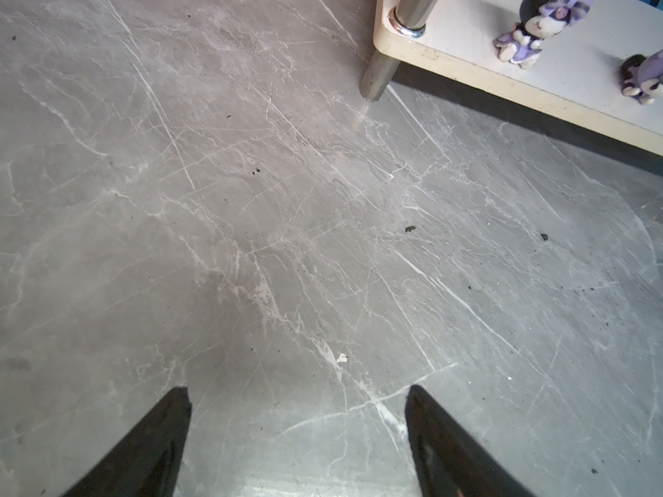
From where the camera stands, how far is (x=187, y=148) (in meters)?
0.205

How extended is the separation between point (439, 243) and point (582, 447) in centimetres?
17.4

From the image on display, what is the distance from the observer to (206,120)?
0.711 feet

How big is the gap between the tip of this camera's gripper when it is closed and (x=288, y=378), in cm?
9.5

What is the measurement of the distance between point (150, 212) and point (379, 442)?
21.4 cm

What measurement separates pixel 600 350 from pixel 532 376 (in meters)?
0.079

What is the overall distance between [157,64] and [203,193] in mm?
121

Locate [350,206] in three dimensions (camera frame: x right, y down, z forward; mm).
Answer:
(14, -33, 236)

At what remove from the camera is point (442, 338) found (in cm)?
22.8

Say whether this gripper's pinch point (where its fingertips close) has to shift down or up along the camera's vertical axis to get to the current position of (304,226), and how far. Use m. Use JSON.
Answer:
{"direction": "up", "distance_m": 0.065}

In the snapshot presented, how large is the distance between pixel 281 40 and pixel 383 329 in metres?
0.268

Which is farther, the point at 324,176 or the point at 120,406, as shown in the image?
the point at 324,176

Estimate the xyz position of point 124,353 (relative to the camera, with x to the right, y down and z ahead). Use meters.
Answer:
(-0.126, 0.060, 0.156)

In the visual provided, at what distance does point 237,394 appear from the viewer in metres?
0.170

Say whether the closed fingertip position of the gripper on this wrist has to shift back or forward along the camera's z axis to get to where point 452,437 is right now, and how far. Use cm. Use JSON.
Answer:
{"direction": "back", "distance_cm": 2.0}

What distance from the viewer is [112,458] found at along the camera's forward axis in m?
0.060

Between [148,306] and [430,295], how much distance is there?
20.7cm

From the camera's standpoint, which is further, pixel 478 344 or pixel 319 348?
pixel 478 344

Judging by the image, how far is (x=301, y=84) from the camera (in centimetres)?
25.8

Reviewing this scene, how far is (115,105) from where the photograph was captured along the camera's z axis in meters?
0.196

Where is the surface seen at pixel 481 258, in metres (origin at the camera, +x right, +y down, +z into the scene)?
(0.129, 0.008, 0.262)

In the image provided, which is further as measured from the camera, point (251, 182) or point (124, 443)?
point (251, 182)

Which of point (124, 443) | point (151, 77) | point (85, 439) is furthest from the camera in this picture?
point (151, 77)

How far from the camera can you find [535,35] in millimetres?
228

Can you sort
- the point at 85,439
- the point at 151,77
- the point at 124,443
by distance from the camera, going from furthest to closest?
the point at 151,77 → the point at 85,439 → the point at 124,443

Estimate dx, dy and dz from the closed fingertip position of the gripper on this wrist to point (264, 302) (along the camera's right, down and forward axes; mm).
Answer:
(-35, -14, 97)

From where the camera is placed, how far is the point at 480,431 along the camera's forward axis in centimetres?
21.6
